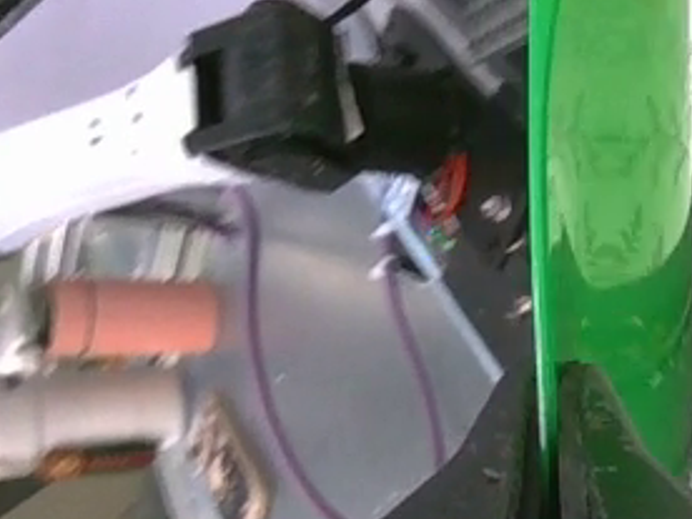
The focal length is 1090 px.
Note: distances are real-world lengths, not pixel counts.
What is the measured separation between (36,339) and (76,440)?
0.092m

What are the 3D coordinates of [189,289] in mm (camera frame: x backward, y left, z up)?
(-989, 130, -26)

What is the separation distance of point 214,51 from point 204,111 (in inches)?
1.21

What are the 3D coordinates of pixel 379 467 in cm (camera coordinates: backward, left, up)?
(-70.9, -2.4, -13.4)

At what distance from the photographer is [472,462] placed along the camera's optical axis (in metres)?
0.102

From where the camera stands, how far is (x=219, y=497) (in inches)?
36.84

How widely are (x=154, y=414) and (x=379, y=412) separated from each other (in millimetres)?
358

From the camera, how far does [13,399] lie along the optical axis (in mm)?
975

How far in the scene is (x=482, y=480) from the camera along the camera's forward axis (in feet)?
0.319

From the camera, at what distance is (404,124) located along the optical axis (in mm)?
590

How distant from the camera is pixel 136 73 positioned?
2.974 feet

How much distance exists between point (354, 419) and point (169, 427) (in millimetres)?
318

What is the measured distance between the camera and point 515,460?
101 millimetres

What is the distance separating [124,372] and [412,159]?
1.629 feet

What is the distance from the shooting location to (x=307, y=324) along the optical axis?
0.813 meters

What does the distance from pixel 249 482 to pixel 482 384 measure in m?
0.333

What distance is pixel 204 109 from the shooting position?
56.5 cm

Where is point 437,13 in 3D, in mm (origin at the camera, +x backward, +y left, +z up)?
(-657, -57, 149)
